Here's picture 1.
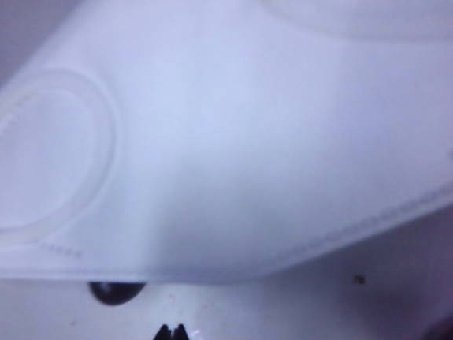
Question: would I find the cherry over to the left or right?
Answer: left

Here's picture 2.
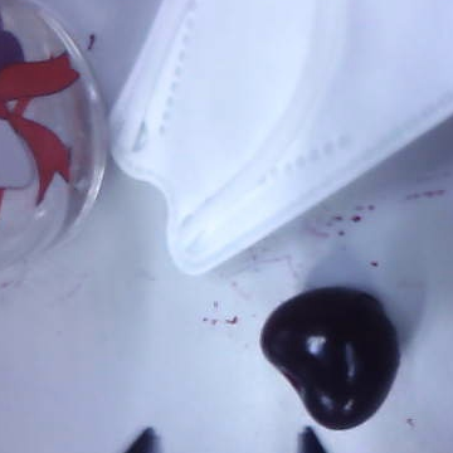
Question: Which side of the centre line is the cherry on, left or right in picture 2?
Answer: right

